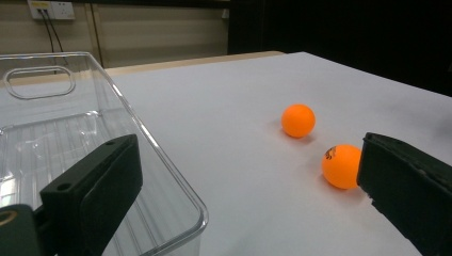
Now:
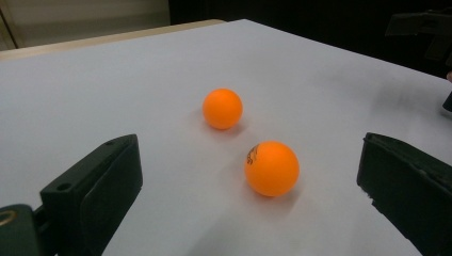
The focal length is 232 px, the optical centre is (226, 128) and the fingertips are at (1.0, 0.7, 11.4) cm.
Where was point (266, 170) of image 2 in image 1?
[343, 164]
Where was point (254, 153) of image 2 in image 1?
[332, 151]
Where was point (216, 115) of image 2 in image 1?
[293, 125]
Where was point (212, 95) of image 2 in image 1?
[291, 108]
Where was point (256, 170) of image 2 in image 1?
[333, 164]
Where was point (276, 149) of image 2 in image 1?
[351, 150]
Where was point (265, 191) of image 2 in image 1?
[340, 184]
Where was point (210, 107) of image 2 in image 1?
[288, 117]
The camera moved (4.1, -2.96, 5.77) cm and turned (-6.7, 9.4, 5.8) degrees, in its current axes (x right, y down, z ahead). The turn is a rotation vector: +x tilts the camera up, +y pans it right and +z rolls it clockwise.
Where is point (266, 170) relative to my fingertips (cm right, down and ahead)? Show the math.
Same point in image 1: (343, 164)
Lens distortion: small
Corrected for the turn = (343, 164) rotated by (6.7, -9.4, -5.8) degrees = (299, 126)
Shift in y = 126 - 170 = -44 px
Pixels from centre = 126 - 128 = -2 px
Depth = (focal length × move down - pixels from centre × move ahead) / shift = (232 × (-2.96) - (-2) × 5.77) / (-44) = (-686.72 - (-11.54)) / (-44) = -675.18 / (-44) = 15.3 cm
Right of the camera = (x - centre x) × depth / focal length = (266 - 226) × 15.3 / 232 = 2.6 cm
Down from the camera = (y - centre y) × depth / focal length = (170 - 128) × 15.3 / 232 = 2.8 cm
Offset = (right, down, depth) - fingertips = (2.6, 2.8, 15.3) - (1.0, 0.7, 11.4) = (1.6, 2.1, 3.9) cm
Would closing now pinch that exact spot? no
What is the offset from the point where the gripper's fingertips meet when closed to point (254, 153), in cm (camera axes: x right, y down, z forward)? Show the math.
Same point in image 1: (332, 151)
Lens distortion: small
Corrected for the turn = (332, 151) rotated by (6.7, -9.4, -5.8) degrees = (289, 115)
Shift in y = 115 - 153 = -38 px
Pixels from centre = 115 - 128 = -13 px
Depth = (focal length × move down - pixels from centre × move ahead) / shift = (232 × (-2.96) - (-13) × 5.77) / (-38) = (-686.72 - (-75.01)) / (-38) = -611.71 / (-38) = 16.1 cm
Right of the camera = (x - centre x) × depth / focal length = (254 - 226) × 16.1 / 232 = 1.9 cm
Down from the camera = (y - centre y) × depth / focal length = (153 - 128) × 16.1 / 232 = 1.7 cm
Offset = (right, down, depth) - fingertips = (1.9, 1.7, 16.1) - (1.0, 0.7, 11.4) = (0.9, 1.0, 4.7) cm
Would closing now pinch that exact spot? no
